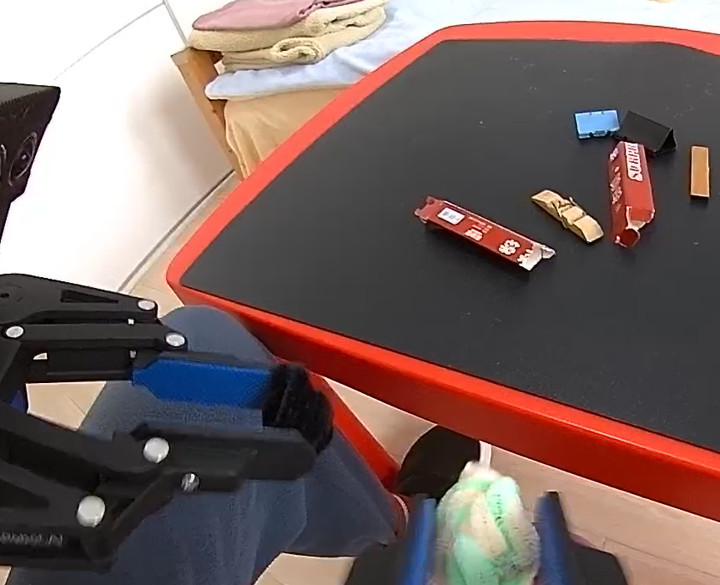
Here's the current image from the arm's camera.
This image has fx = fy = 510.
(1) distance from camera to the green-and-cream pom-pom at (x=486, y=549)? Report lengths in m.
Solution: ~0.099 m
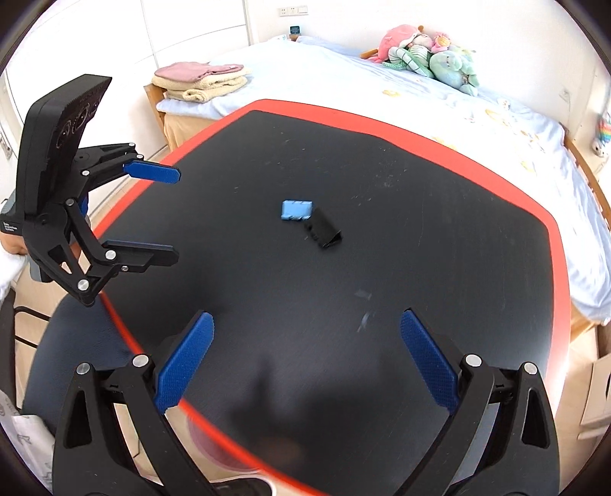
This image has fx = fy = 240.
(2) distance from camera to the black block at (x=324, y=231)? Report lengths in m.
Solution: ~0.244 m
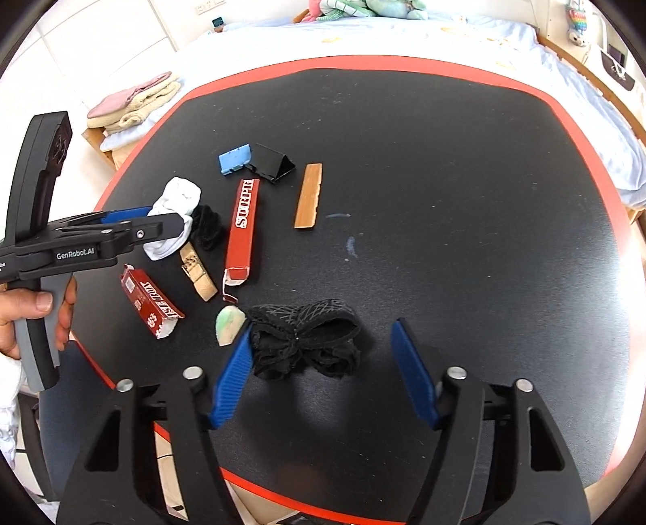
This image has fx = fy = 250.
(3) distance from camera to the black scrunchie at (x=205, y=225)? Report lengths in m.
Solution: ~0.165 m
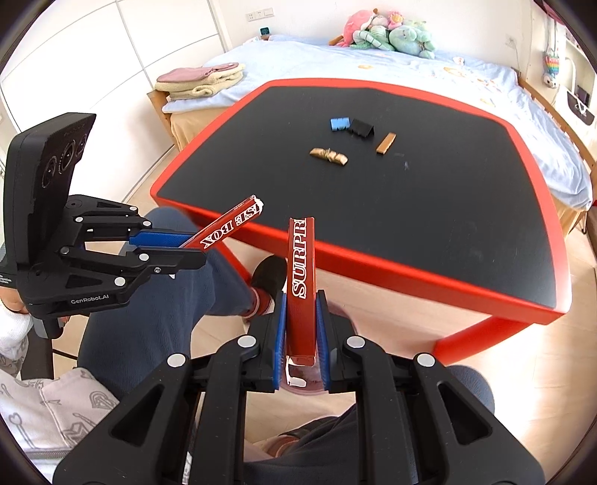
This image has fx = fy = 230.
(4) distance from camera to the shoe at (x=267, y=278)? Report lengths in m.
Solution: ~0.688 m
